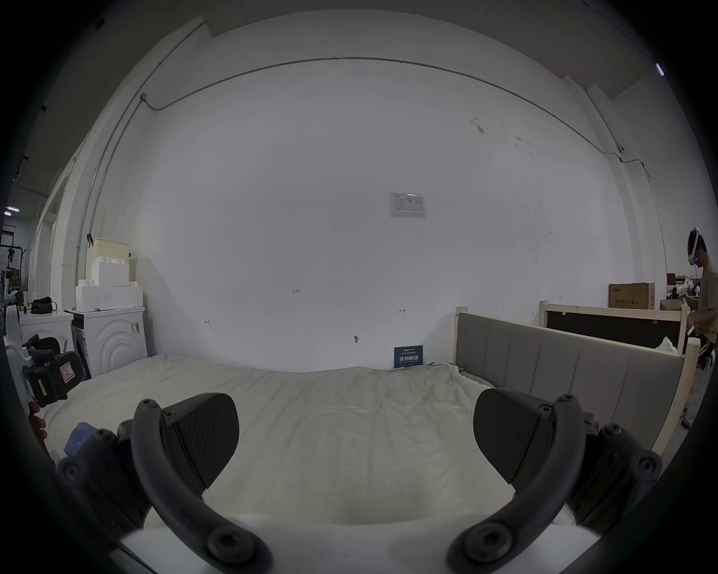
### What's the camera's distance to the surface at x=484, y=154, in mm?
1243 mm

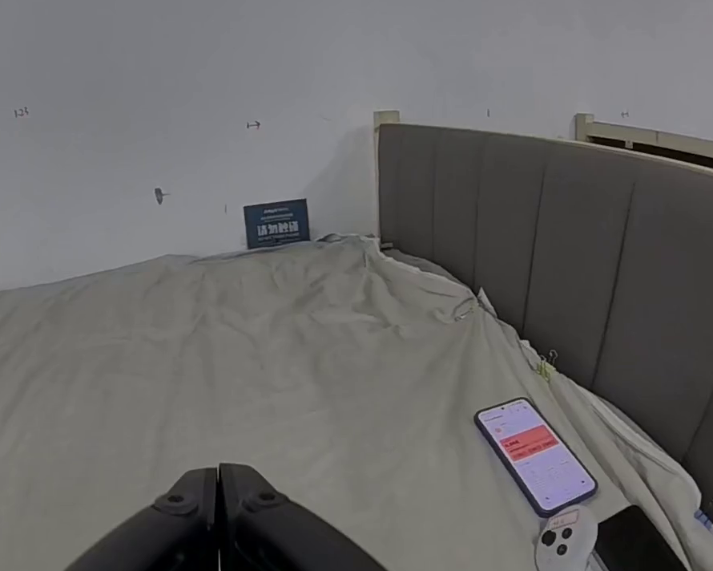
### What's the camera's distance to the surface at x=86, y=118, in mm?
949 mm

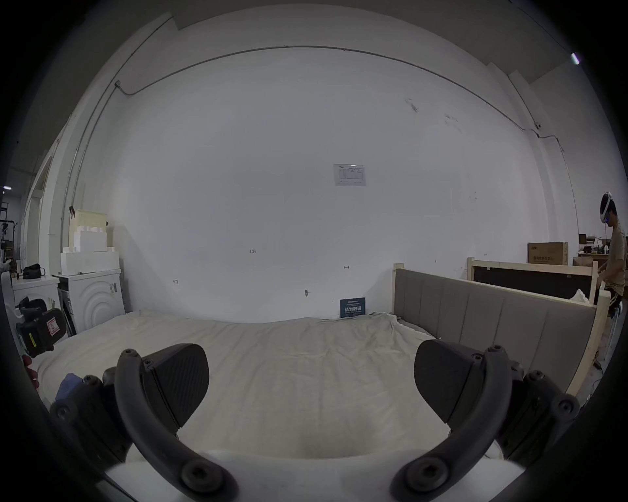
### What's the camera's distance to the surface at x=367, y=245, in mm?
1213 mm

